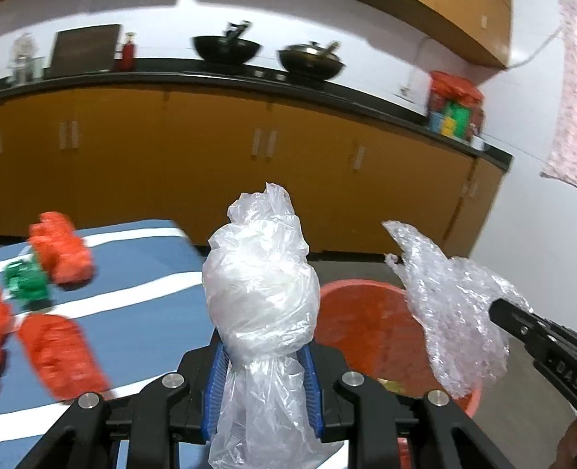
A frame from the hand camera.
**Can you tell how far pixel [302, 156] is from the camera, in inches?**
Around 42.9in.

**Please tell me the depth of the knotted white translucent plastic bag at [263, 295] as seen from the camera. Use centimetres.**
About 9.2cm.

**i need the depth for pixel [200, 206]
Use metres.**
The depth is 1.089m.

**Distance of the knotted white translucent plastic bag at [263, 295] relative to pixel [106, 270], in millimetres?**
Just about 322mm.

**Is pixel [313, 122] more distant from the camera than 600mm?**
yes

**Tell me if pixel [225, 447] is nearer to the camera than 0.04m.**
no

